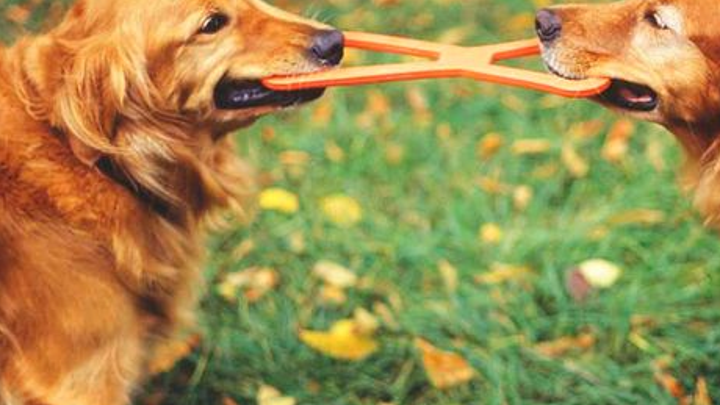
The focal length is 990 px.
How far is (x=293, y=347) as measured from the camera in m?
3.94

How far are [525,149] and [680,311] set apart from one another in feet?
4.27

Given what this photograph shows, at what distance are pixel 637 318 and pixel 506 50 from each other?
125 cm

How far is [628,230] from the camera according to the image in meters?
4.25

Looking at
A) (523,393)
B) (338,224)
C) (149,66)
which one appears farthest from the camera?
(338,224)

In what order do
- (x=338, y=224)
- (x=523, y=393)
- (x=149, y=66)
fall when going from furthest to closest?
(x=338, y=224) > (x=523, y=393) > (x=149, y=66)

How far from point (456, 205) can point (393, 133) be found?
696 millimetres

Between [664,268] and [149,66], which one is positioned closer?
[149,66]

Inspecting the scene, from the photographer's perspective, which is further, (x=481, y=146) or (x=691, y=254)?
(x=481, y=146)

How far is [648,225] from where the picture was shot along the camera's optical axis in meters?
4.26

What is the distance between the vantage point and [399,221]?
14.9ft

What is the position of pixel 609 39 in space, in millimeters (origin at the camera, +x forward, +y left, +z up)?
(2924, -743, 487)

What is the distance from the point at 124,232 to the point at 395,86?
266 cm

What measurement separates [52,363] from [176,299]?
16.9 inches

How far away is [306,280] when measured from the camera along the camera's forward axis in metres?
4.24

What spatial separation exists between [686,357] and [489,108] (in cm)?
190

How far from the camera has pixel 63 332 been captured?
2.91 metres

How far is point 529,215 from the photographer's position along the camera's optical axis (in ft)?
14.7

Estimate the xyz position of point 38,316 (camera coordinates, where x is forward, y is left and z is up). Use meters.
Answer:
(2.91, 0.90, -0.33)

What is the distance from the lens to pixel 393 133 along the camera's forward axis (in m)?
5.05

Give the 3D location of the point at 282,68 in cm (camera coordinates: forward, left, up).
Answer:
(297, 22, 39)

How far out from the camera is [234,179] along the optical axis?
10.5 feet

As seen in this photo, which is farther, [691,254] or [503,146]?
[503,146]
